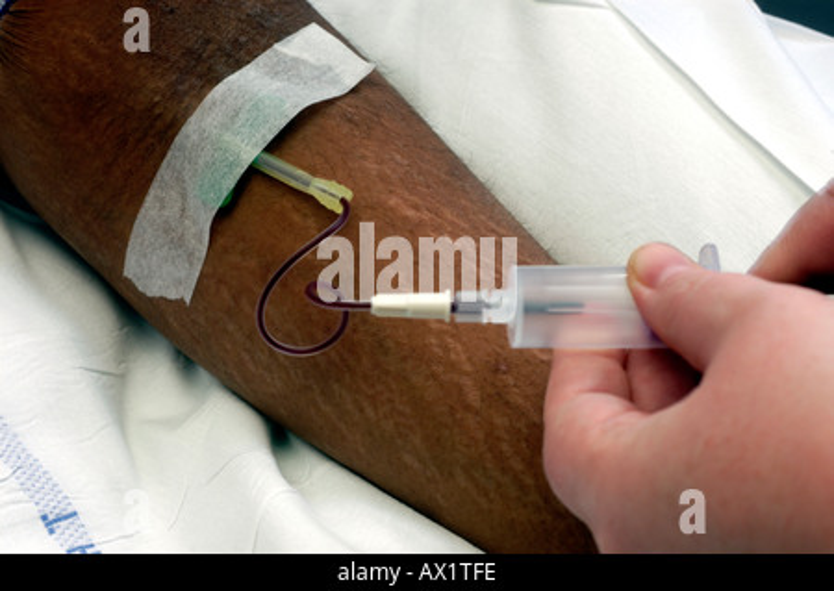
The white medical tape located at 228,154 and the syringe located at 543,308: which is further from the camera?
white medical tape

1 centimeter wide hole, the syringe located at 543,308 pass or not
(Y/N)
N

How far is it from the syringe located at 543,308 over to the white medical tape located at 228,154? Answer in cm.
13.8

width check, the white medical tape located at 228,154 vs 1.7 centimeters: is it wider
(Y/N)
Y

